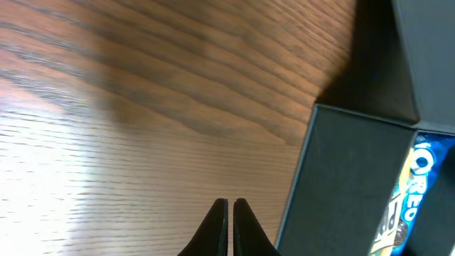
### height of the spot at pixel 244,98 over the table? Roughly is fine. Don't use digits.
Zero centimetres

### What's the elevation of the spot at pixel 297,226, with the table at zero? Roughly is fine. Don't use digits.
Two centimetres

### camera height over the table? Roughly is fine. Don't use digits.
Fifteen centimetres

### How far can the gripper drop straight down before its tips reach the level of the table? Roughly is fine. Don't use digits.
Seven centimetres

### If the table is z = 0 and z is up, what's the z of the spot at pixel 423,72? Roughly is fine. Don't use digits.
Six centimetres

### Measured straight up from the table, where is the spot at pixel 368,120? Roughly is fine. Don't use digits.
Five centimetres

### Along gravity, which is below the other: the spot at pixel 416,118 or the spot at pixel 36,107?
The spot at pixel 36,107

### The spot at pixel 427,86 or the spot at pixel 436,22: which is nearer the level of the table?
The spot at pixel 436,22

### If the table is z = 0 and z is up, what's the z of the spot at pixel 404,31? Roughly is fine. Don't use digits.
Five centimetres

